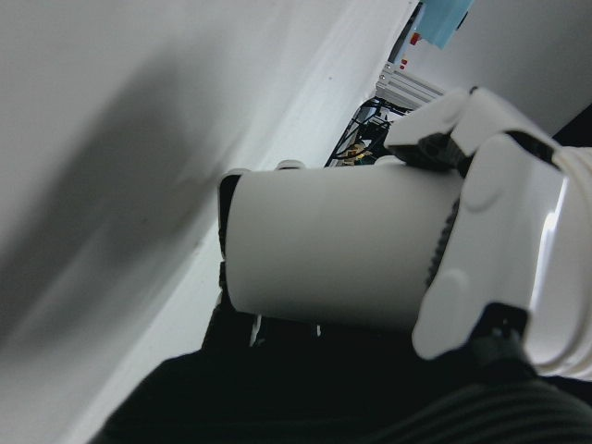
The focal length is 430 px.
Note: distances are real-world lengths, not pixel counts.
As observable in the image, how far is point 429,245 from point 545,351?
1.60 inches

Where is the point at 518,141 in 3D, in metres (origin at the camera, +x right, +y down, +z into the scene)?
(0.050, -0.019, 0.098)

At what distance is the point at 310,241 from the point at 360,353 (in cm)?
3.9

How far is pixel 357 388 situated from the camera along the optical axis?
3.72 inches

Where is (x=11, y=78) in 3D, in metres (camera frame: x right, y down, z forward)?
(-0.075, -0.038, 0.111)

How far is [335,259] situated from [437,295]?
4.1 centimetres

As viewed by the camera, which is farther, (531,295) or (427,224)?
(427,224)

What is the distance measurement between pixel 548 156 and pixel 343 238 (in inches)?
2.32

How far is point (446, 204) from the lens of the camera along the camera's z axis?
0.13 metres

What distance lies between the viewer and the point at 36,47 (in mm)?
115

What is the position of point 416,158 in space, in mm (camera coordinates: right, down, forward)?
(37, -21, 134)

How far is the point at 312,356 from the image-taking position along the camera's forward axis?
104mm

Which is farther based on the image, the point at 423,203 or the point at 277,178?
the point at 277,178

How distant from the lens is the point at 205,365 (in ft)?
0.34

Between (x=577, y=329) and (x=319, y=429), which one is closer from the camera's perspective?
(x=319, y=429)

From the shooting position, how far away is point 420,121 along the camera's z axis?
0.13 m

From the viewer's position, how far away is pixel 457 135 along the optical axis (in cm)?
11.0

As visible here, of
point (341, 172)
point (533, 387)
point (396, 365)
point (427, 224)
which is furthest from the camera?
point (341, 172)

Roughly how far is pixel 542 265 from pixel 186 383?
82mm

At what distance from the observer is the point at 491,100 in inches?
4.26

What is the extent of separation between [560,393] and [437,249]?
4.6cm

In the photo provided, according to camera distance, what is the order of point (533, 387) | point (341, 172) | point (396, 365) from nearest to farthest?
point (533, 387), point (396, 365), point (341, 172)

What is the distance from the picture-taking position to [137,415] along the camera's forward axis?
92 millimetres
